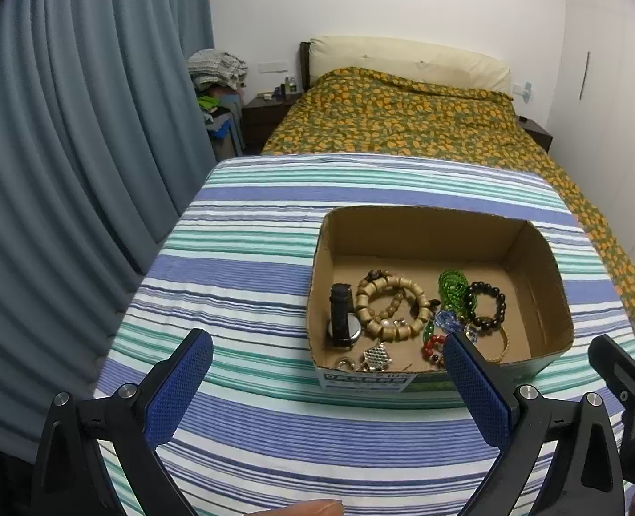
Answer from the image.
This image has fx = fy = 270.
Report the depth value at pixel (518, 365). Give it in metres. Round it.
0.20 metres

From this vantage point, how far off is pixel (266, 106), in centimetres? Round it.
195 centimetres

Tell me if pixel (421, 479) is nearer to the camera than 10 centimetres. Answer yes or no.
No

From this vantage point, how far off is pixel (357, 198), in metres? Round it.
0.50 metres

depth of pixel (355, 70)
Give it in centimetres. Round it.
166 centimetres

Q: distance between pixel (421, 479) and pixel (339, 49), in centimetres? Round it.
230 centimetres

